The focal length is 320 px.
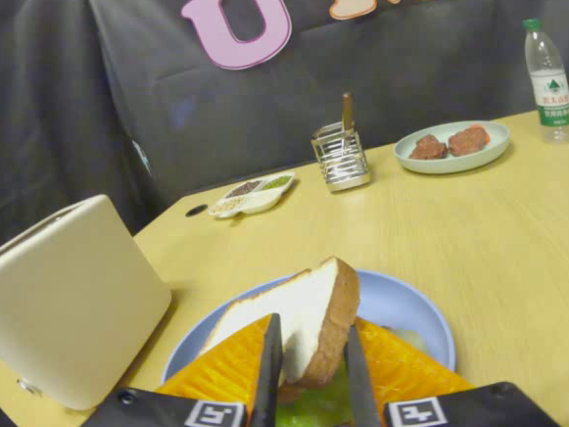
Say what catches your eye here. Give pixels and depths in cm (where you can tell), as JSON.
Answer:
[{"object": "green plate", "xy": [453, 147], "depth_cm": 47.1}, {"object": "wooden table", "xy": [514, 220], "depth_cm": 27.0}, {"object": "wire holder", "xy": [342, 157]}, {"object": "small divided dish", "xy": [253, 195], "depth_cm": 61.0}, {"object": "cream toaster", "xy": [61, 299], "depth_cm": 21.3}, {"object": "blue plate", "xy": [403, 308], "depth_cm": 20.8}]

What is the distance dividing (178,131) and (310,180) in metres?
0.514

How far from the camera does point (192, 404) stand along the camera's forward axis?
70 millimetres

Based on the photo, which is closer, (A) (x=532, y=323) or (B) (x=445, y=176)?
(A) (x=532, y=323)

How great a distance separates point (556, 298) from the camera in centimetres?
16.4

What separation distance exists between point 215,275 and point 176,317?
3.43 inches

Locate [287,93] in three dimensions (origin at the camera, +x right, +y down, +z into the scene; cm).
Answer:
(0.2, -35.5, 77.8)

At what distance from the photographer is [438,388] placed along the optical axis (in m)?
0.078

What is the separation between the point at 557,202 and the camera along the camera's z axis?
256mm

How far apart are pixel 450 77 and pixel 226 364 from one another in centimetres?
81.5

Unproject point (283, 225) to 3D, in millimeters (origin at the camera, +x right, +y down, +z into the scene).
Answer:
(-2, 21, 470)

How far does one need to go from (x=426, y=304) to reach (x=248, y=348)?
12.8cm

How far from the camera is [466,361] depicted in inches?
6.33

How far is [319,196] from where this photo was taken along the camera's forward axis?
1.751 feet

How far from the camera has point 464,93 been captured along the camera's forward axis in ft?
2.135

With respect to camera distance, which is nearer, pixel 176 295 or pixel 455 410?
pixel 455 410

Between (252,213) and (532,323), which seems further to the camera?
(252,213)

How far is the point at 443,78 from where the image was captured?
650 millimetres
